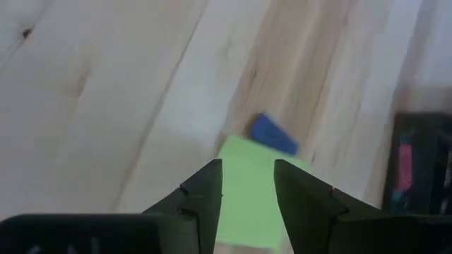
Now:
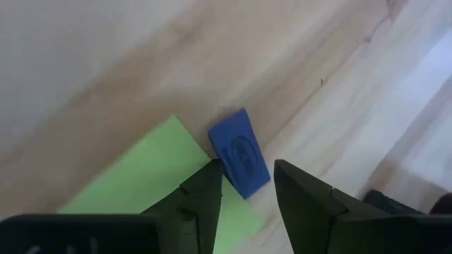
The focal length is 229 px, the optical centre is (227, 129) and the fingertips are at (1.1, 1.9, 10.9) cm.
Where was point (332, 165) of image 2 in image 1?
[357, 117]
